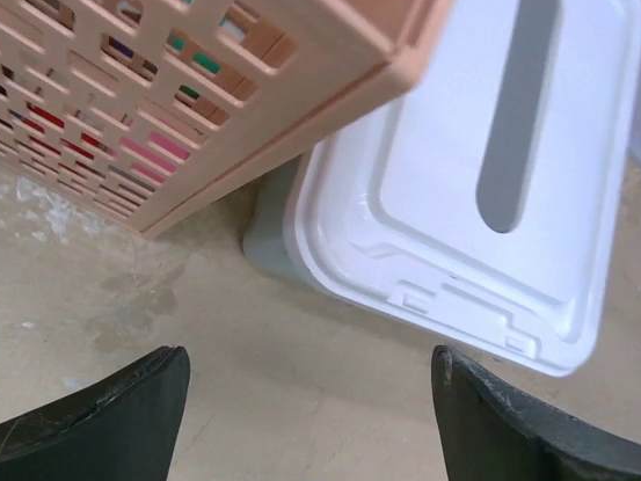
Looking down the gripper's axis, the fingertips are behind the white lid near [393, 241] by 0.086m.
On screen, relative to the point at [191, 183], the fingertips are lower.
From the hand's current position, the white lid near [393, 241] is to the right.
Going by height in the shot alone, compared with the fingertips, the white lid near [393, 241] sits higher.
